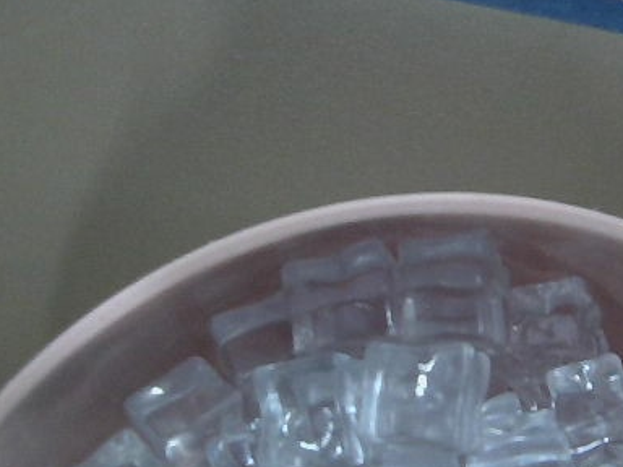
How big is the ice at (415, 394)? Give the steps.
Real span ≈ 2.7 cm
Opposite edges: (362, 392), (481, 397)
Span in pixels = √((481 - 362)² + (397 - 392)²) = 119 px
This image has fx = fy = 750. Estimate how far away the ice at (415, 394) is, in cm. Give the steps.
Depth = focal length × real span / span in pixels = 750 × 2.7 / 119 = 17.0 cm
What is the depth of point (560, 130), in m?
0.227
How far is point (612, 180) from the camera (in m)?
0.230
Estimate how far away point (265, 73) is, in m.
0.221
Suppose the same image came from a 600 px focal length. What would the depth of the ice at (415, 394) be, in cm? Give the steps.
Depth = focal length × real span / span in pixels = 600 × 2.7 / 119 = 13.6 cm
